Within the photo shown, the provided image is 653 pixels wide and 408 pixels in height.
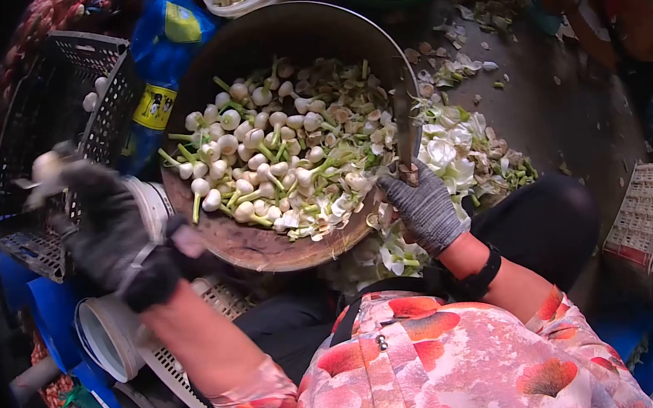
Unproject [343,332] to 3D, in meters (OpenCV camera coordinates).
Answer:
(0.020, 0.169, 0.304)

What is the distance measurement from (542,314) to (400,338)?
7.60 inches

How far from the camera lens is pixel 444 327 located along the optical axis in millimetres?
202

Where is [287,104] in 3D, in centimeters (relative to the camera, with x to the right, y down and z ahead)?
(-11.8, -28.7, 69.1)

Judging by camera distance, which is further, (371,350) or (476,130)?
(476,130)

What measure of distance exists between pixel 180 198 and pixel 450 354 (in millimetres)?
637

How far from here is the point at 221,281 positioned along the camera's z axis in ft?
2.406

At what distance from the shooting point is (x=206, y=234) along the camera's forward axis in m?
0.576

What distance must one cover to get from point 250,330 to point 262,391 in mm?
189

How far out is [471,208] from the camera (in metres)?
0.603

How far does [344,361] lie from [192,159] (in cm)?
60.1

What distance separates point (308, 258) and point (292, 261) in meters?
0.035

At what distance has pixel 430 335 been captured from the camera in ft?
0.664

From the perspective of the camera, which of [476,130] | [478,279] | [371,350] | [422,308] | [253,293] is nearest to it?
[371,350]

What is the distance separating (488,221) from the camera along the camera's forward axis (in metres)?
0.359

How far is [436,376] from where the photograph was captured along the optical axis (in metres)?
0.160

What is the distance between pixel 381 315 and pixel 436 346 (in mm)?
114

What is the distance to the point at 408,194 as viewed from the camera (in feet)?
0.922

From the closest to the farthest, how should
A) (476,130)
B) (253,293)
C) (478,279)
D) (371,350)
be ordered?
1. (371,350)
2. (478,279)
3. (476,130)
4. (253,293)

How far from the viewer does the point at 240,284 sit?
0.752 metres

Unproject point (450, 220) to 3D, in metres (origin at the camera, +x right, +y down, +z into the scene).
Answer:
(0.142, 0.019, 0.266)

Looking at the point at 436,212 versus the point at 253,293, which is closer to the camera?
the point at 436,212

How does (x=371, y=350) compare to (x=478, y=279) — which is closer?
(x=371, y=350)
